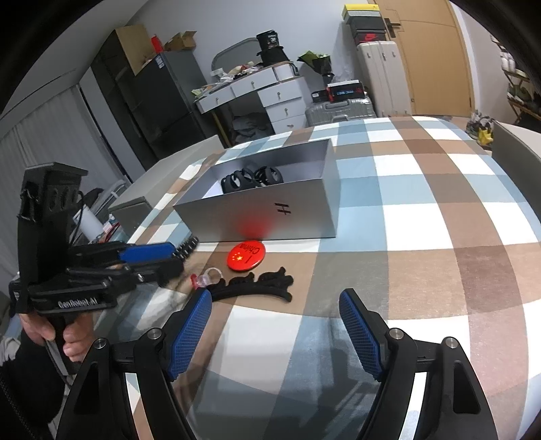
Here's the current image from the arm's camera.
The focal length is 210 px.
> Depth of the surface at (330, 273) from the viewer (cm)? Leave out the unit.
16.6
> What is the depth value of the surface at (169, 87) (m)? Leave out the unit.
1.428
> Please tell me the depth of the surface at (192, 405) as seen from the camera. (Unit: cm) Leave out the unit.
11.2
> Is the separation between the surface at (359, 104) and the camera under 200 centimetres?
yes
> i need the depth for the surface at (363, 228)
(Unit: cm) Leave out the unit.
18.7
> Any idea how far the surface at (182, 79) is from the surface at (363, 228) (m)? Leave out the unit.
2.204
